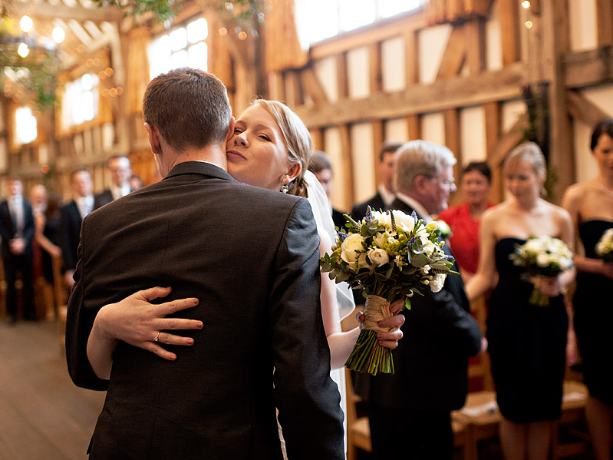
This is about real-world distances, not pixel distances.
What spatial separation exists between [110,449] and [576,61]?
447 centimetres

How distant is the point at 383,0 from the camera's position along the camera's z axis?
6515mm

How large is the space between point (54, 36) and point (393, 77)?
9676mm

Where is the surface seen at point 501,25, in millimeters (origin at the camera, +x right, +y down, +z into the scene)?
(1695, -1775, 5282)

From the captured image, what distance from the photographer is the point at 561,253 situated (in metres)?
3.06

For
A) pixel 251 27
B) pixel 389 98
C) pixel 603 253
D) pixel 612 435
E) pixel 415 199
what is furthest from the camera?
pixel 389 98

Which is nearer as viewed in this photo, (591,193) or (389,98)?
(591,193)

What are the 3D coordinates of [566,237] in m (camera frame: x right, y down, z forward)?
(1.46, 0.04, 3.40)

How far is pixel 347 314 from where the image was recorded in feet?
6.97

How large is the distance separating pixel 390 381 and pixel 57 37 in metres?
13.5

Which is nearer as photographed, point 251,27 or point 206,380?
point 206,380

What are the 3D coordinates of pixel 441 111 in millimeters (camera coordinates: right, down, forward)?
(1333, -1166, 6003)

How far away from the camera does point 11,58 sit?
643cm

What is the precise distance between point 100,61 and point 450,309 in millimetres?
12425

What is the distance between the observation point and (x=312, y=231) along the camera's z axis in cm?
150

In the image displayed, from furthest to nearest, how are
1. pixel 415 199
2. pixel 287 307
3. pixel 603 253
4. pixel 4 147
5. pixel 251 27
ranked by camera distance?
pixel 4 147, pixel 251 27, pixel 603 253, pixel 415 199, pixel 287 307

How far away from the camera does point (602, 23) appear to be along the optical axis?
4478mm

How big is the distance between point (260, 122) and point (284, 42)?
597 cm

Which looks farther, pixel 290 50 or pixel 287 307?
pixel 290 50

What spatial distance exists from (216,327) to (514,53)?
4.65 m

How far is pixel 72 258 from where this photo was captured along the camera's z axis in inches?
249

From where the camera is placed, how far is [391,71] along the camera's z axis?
6576mm

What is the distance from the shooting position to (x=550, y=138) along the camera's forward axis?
4810 millimetres
